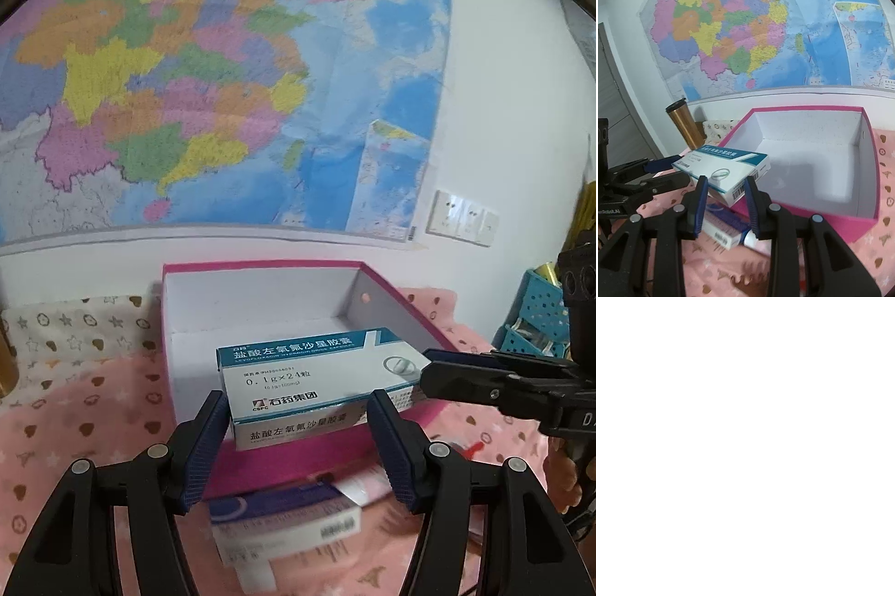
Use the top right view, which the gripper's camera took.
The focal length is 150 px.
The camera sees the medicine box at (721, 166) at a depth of 5.7 in.
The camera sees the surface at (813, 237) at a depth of 2.3 in.
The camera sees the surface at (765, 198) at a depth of 3.6 in.
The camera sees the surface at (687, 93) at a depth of 23.0 in.
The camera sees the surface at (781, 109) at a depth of 13.6 in.
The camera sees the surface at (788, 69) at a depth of 12.0 in.
